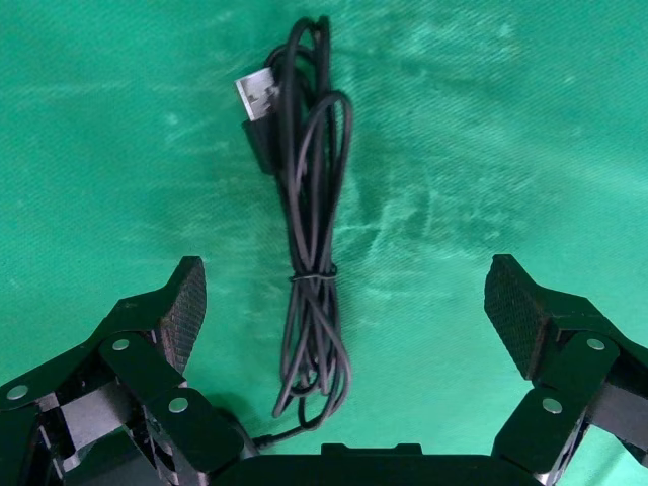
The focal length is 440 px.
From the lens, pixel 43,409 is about 84 mm away.
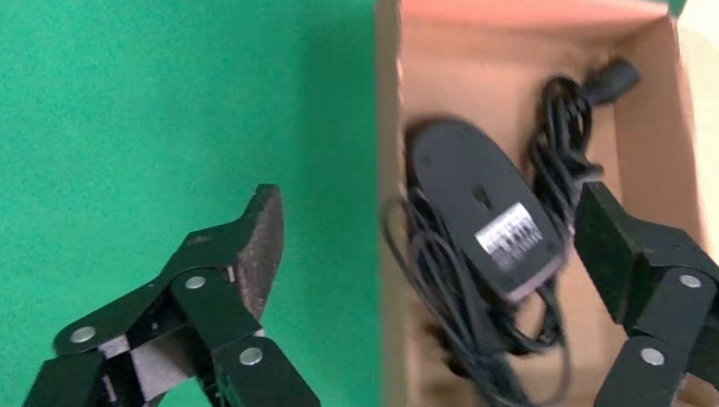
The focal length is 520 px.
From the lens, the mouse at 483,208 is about 272 mm away.
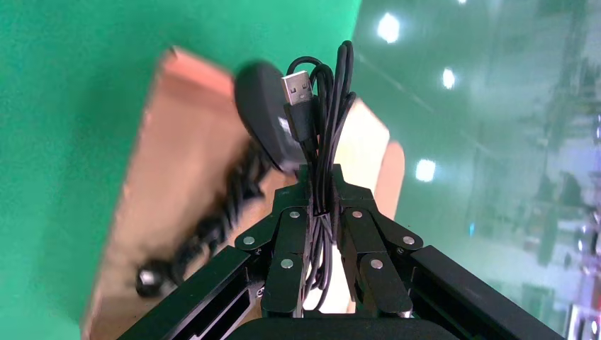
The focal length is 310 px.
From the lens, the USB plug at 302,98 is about 133 mm away.
